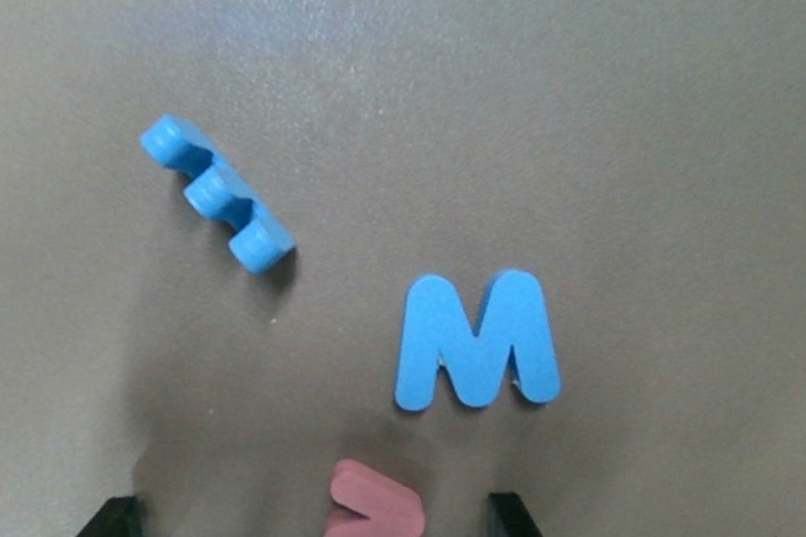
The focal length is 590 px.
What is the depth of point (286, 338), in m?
0.144
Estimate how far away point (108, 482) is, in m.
0.149
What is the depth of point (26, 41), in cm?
13.6
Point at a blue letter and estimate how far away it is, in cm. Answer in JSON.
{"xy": [511, 335], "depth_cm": 13.6}
